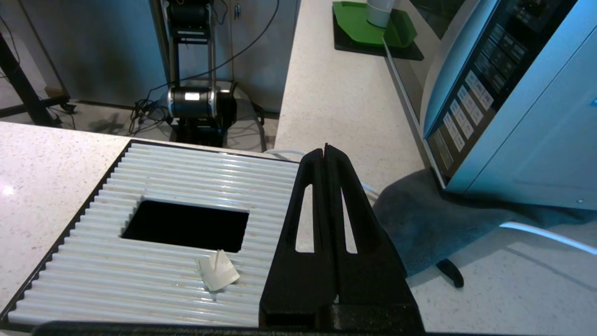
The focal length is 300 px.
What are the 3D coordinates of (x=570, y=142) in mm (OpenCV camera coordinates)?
(285, -29, 318)

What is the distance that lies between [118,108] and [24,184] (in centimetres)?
157.1

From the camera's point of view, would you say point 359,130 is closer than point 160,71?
Yes

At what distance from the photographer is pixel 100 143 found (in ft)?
1.387

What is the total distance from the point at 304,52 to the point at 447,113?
15.49 inches

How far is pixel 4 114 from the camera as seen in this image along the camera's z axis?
5.059 ft

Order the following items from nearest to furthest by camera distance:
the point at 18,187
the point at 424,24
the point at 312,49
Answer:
the point at 18,187 < the point at 424,24 < the point at 312,49

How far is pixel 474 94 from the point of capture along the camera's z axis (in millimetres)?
335

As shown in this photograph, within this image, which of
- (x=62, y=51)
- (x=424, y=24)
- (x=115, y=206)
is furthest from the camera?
(x=62, y=51)

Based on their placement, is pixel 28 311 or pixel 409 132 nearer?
pixel 28 311

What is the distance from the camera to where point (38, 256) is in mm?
302

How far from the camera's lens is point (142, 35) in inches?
54.29

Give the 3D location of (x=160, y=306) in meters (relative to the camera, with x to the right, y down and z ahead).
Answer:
(-0.069, 0.067, 0.147)

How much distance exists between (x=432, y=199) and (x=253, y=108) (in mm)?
1322

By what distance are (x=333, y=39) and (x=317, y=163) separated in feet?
2.312

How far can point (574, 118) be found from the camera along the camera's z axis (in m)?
0.296

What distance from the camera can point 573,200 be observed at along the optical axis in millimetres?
389

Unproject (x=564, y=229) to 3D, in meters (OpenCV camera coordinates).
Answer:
(0.351, 0.080, 0.401)

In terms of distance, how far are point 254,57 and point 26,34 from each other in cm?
108.3

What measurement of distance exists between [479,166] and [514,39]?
136 millimetres

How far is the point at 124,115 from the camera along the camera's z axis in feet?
5.505

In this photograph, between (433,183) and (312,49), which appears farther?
(312,49)

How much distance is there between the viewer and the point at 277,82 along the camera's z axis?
1548 mm
